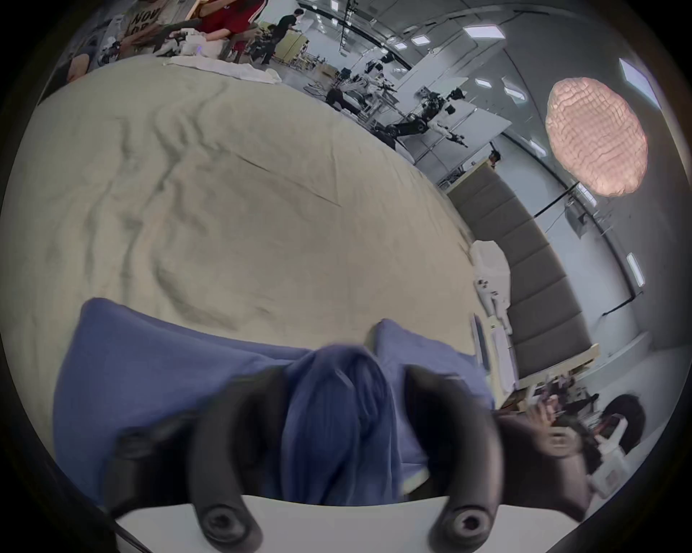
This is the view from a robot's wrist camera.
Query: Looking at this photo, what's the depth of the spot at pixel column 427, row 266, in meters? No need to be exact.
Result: Looks like 0.38 meters.
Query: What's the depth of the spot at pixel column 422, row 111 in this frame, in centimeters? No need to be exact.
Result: 198 centimeters from the camera.
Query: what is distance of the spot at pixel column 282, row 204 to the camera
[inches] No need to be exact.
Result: Depth: 8 inches.
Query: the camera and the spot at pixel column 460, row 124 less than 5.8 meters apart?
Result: Yes
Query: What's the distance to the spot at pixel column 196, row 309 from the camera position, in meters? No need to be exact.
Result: The depth is 0.12 meters.
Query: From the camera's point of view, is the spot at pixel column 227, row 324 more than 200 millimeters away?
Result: No
